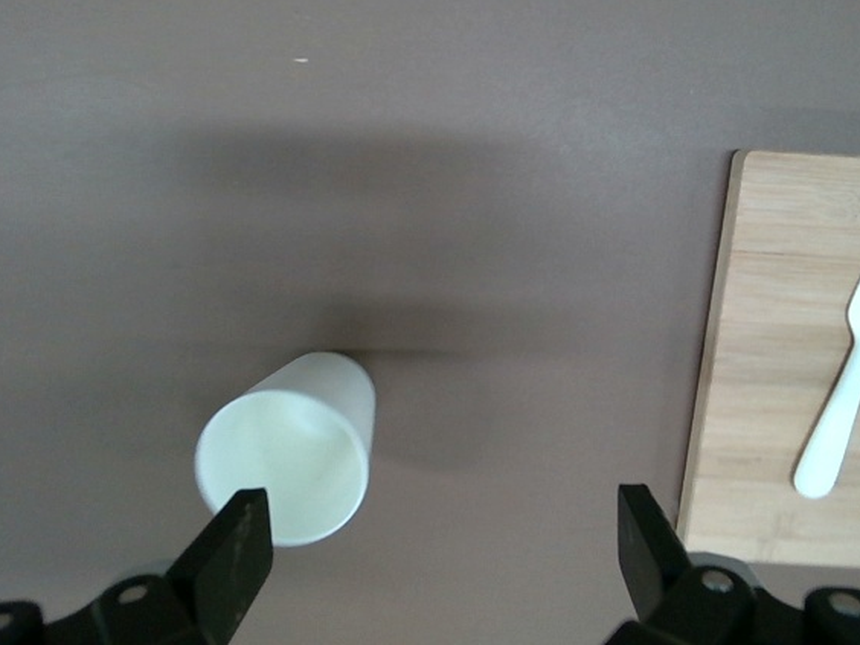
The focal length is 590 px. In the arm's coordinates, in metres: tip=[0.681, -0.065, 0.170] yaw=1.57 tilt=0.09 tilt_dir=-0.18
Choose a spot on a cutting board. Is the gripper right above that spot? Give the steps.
Cutting board: at (808, 217)
Going straight down, the gripper lands at: (464, 326)
Gap right in the image ≈ 0.181 m
Gap up in the image ≈ 0.061 m
Image right, in the arm's axes = (cos(yaw), sin(yaw)) = (cos(1.57), sin(1.57)) = (0.001, 1.000)
Image up, in the arm's axes = (-sin(yaw), cos(yaw)) = (-1.000, 0.001)
Move = gap right · image right + gap up · image up = 0.181 · (0.001, 1.000) + 0.061 · (-1.000, 0.001) = (-0.061, 0.181) m
Goal = tip + move = (0.681, -0.065) + (-0.061, 0.181) = (0.620, 0.116) m
Distance to move = √((-0.061)² + 0.181²) = 0.191 m
Lined up (within 0.02 m)? 0.191 ≥ 0.02, so no
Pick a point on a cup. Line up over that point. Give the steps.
Cup: at (293, 438)
Going straight down, the gripper lands at: (464, 326)
Gap right in the image ≈ -0.097 m
Gap up in the image ≈ -0.062 m
Image right, in the arm's axes = (cos(yaw), sin(yaw)) = (cos(1.57), sin(1.57)) = (0.001, 1.000)
Image up, in the arm's axes = (-sin(yaw), cos(yaw)) = (-1.000, 0.001)
Move = gap right · image right + gap up · image up = -0.097 · (0.001, 1.000) + (-0.062) · (-1.000, 0.001) = (0.062, -0.097) m
Goal = tip + move = (0.681, -0.065) + (0.062, -0.097) = (0.743, -0.162) m
Distance to move = √(0.062² + (-0.097)²) = 0.115 m
Lined up to begin with (within 0.02 m)? 0.115 ≥ 0.02, so no
